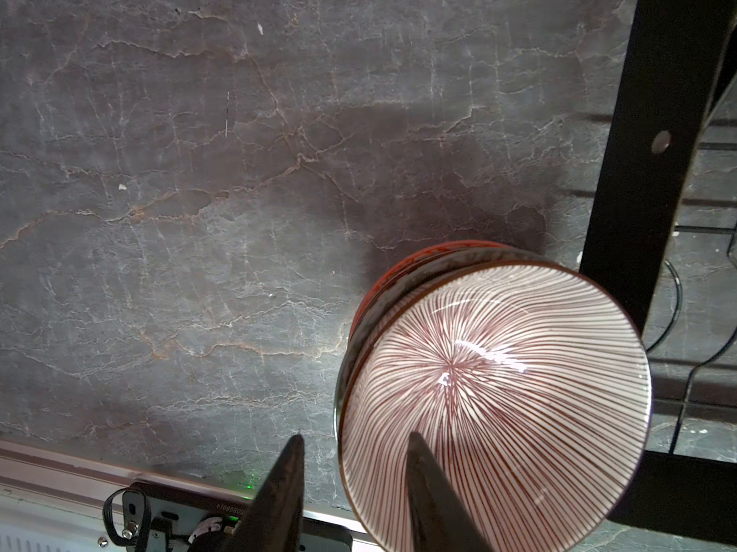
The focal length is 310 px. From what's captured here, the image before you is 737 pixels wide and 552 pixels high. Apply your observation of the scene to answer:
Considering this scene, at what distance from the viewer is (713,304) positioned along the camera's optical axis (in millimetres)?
192

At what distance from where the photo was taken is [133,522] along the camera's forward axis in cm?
25.2

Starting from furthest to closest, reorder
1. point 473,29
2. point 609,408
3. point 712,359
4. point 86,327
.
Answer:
point 86,327 → point 712,359 → point 473,29 → point 609,408

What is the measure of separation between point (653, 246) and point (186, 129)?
0.832 ft

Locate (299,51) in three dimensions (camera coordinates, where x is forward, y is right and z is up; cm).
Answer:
(18.2, -4.1, 12.5)

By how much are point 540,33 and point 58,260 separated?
1.148ft

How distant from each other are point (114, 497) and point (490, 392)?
0.319 m

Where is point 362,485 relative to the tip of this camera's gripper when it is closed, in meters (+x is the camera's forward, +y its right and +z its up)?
(0.029, 0.001, -0.028)

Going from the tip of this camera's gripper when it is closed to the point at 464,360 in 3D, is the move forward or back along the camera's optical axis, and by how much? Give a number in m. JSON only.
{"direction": "forward", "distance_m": 0.059}

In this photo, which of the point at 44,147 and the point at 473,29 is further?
the point at 44,147

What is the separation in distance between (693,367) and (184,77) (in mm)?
360

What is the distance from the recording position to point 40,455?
265 mm

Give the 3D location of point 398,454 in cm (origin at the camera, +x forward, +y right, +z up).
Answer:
(14.4, 1.3, -7.7)

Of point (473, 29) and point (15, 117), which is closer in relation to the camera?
point (473, 29)

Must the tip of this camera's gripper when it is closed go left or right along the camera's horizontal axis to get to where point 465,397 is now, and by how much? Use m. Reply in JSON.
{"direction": "right", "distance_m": 0.052}

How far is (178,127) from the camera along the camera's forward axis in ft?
0.646

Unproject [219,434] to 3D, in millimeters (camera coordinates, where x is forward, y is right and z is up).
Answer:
(244, -119, -118)

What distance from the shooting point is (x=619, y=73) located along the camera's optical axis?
0.172 m

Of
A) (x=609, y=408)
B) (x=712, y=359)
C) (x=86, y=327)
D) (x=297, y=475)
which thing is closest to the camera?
(x=297, y=475)

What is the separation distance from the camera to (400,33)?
0.577 feet

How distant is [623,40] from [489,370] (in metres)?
0.177

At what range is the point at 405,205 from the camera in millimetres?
195

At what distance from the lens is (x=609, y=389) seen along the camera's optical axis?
12.8cm

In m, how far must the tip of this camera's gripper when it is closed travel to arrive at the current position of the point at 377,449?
0.049

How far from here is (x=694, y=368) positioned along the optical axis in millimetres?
185

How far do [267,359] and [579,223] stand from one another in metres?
0.220

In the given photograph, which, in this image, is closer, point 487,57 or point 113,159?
point 487,57
